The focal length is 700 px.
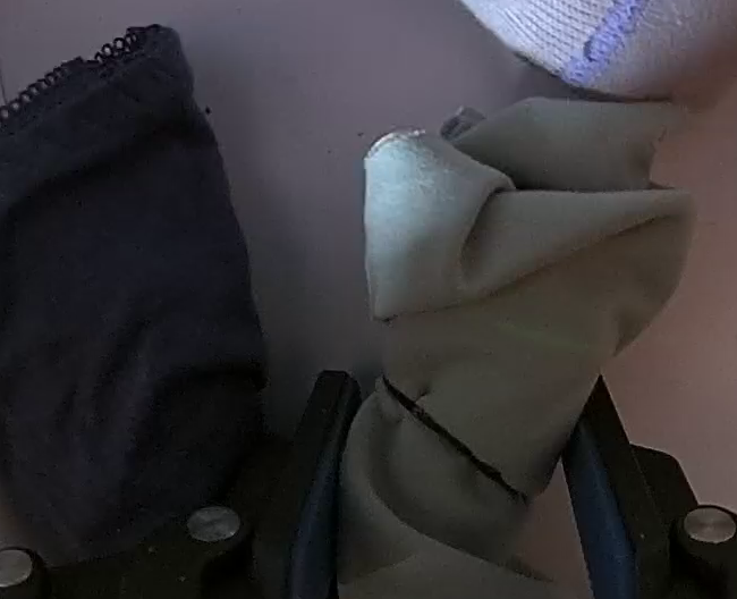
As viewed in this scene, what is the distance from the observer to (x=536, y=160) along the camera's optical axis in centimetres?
9.0

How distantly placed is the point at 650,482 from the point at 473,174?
47mm

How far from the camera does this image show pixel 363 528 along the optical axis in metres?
0.093

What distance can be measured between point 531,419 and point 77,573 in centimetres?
6.4

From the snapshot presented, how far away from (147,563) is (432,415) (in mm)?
42

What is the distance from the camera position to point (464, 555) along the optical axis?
0.297ft

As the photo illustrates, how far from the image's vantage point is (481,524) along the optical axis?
0.096 meters

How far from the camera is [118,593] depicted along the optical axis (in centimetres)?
7.6

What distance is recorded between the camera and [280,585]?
0.247 feet

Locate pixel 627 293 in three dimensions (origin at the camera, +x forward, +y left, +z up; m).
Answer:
(0.090, -0.035, 0.000)

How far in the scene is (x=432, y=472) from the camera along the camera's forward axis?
9.5 centimetres

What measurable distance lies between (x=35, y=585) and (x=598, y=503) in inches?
2.77

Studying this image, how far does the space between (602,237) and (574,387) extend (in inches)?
0.85

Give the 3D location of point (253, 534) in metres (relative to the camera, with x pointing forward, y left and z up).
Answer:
(0.082, 0.015, -0.029)

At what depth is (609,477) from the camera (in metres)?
0.086

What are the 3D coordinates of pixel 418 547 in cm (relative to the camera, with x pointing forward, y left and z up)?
(9.1, -0.6, -3.4)

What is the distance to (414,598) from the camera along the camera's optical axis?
90mm

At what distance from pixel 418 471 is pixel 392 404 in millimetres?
10
